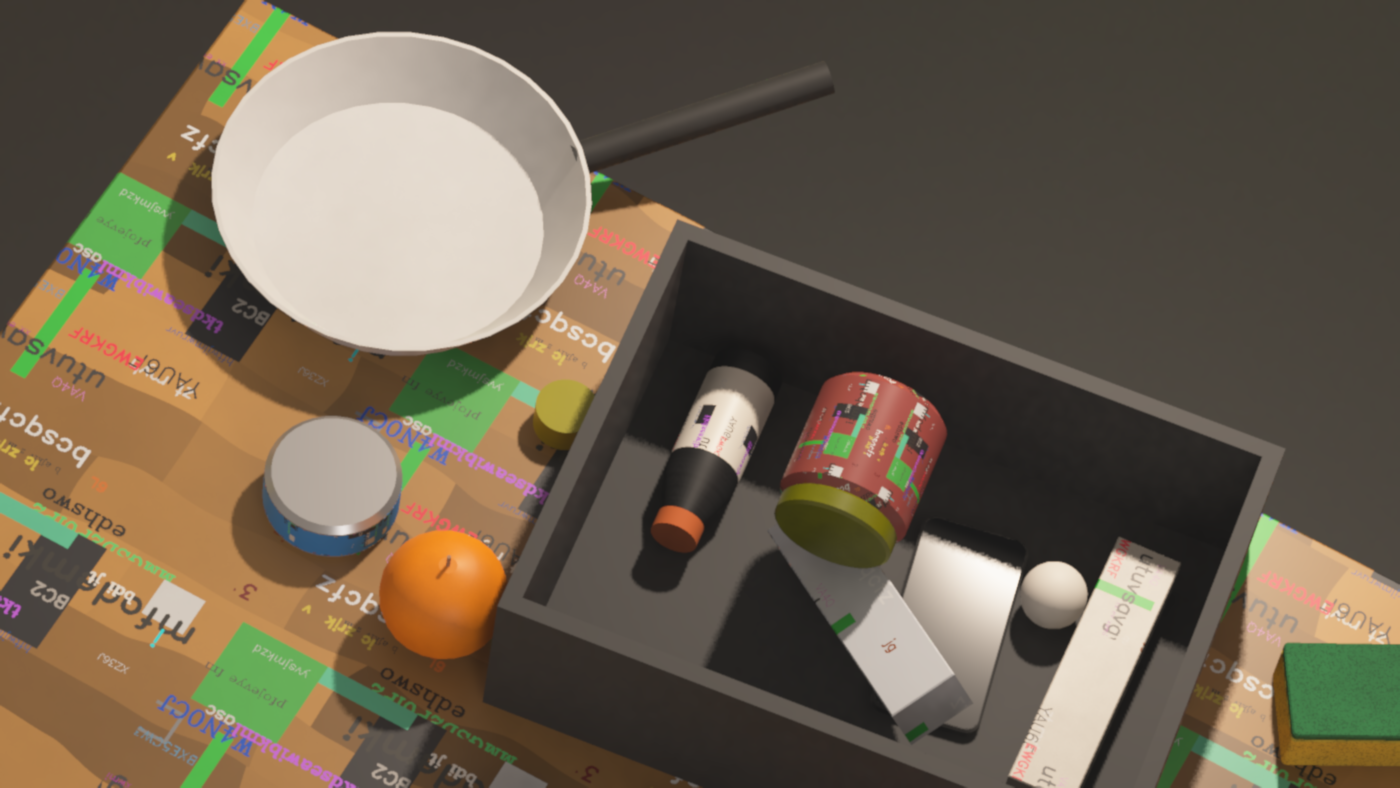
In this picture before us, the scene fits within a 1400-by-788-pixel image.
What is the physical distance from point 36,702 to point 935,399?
1.935 ft

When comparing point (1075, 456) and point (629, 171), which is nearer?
point (1075, 456)

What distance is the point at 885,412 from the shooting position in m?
3.641

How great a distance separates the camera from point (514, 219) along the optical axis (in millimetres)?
3857

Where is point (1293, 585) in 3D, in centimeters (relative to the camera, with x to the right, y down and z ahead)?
(37.2, 12.0, 378.1)

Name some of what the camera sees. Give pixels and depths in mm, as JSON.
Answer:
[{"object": "cap", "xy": [561, 412], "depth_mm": 3765}, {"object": "bottle", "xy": [714, 445], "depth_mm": 3733}]

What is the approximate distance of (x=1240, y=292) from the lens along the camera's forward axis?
4.794 metres

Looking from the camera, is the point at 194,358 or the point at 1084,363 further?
the point at 1084,363

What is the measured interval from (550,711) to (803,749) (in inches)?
6.72

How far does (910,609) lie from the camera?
373.0 cm

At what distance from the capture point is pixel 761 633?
12.203ft

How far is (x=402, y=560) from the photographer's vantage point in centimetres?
365.1

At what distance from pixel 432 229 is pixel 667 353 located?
172 millimetres

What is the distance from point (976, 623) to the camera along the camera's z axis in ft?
12.236

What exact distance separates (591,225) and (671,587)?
0.270 metres

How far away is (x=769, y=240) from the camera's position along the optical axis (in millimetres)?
4773

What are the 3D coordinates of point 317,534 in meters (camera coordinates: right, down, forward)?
(-0.234, 0.086, 3.692)
